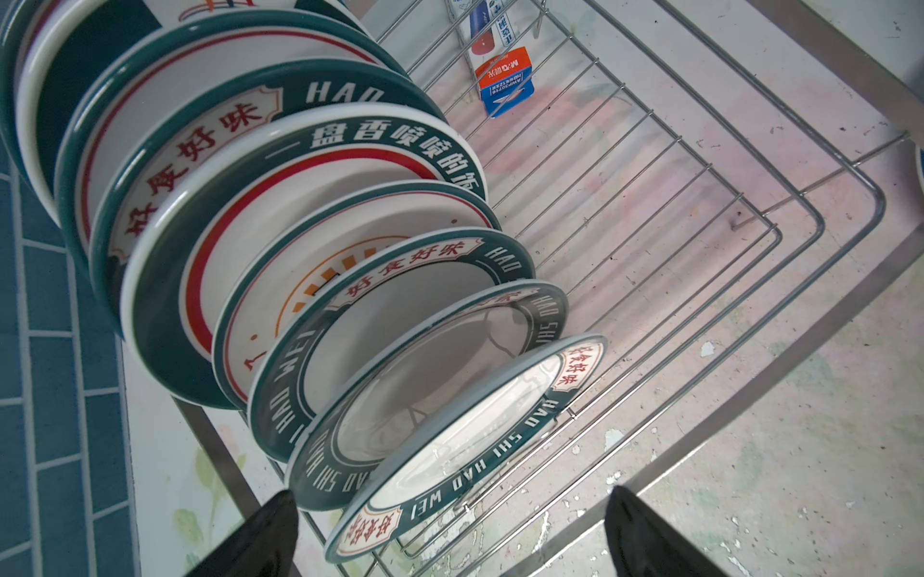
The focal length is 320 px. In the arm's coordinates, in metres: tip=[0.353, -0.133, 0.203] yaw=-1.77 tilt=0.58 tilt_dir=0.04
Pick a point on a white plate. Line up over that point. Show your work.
White plate: at (473, 435)
Spot straight below the gripper: (473, 421)
Offset right in the image ≈ 0.000 m
Offset up in the image ≈ -0.010 m
Image right, in the arm's axes = (cos(yaw), sin(yaw)) = (cos(-1.77), sin(-1.77)) = (-0.198, -0.980)
Image up, in the arm's axes = (-sin(yaw), cos(yaw)) = (0.980, -0.198)
Move = offset right × image right + offset up × image up = 0.000 × (-0.198, -0.980) + (-0.010) × (0.980, -0.198) = (-0.010, 0.002) m
Target = tip + move = (0.353, -0.133) + (-0.010, 0.002) = (0.343, -0.131) m
Distance to move = √((-0.010)² + 0.002²) = 0.010 m
Lined up already (within 0.02 m)? 0.010 < 0.02, so yes
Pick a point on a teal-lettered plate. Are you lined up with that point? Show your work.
Teal-lettered plate: at (434, 269)
Spot straight below the gripper: (473, 421)
Offset right in the image ≈ -0.015 m
Offset up in the image ≈ 0.079 m
Image right, in the arm's axes = (cos(yaw), sin(yaw)) = (cos(-1.77), sin(-1.77)) = (-0.198, -0.980)
Image up, in the arm's axes = (-sin(yaw), cos(yaw)) = (0.980, -0.198)
Move = offset right × image right + offset up × image up = -0.015 × (-0.198, -0.980) + 0.079 × (0.980, -0.198) = (0.080, -0.001) m
Target = tip + move = (0.353, -0.133) + (0.080, -0.001) = (0.433, -0.134) m
Distance to move = √(0.080² + (-0.001)²) = 0.080 m
Lined up (within 0.02 m)? 0.080 ≥ 0.02, so no
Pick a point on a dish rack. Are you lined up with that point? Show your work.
Dish rack: at (643, 225)
Spot straight below the gripper: (473, 421)
Offset right in the image ≈ 0.140 m
Offset up in the image ≈ 0.137 m
Image right, in the arm's axes = (cos(yaw), sin(yaw)) = (cos(-1.77), sin(-1.77)) = (-0.198, -0.980)
Image up, in the arm's axes = (-sin(yaw), cos(yaw)) = (0.980, -0.198)
Move = offset right × image right + offset up × image up = 0.140 × (-0.198, -0.980) + 0.137 × (0.980, -0.198) = (0.107, -0.164) m
Target = tip + move = (0.353, -0.133) + (0.107, -0.164) = (0.460, -0.297) m
Distance to move = √(0.107² + (-0.164)²) = 0.196 m
Lined up (within 0.02 m)? 0.196 ≥ 0.02, so no
